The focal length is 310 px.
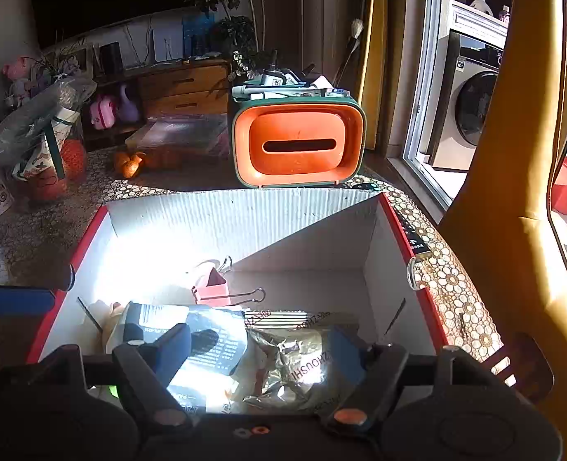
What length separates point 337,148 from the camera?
1.418ft

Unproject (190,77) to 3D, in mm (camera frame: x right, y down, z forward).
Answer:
(-492, -853, 1495)

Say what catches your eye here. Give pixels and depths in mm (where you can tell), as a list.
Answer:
- pink binder clip [212,291]: 270 mm
- blue-grey plastic packet [194,339]
- crinkled silver foil bag [301,367]: 201 mm

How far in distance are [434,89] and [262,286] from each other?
1547 mm

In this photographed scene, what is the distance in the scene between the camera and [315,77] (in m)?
0.453

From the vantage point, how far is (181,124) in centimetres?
57.4

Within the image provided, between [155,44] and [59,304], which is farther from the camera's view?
[155,44]

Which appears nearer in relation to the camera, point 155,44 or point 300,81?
point 300,81

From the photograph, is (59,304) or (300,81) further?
(300,81)

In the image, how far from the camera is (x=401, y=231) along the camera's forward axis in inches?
9.41

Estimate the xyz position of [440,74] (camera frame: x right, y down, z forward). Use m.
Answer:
(0.824, -0.821, 1.302)

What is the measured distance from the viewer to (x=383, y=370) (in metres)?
0.077

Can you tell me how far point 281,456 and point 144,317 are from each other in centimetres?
17.0

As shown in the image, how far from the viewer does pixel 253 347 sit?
225 mm

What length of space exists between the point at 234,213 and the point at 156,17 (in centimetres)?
194.2

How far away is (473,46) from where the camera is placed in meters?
1.177

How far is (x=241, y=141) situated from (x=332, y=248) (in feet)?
0.620

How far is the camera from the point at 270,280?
33.6 centimetres
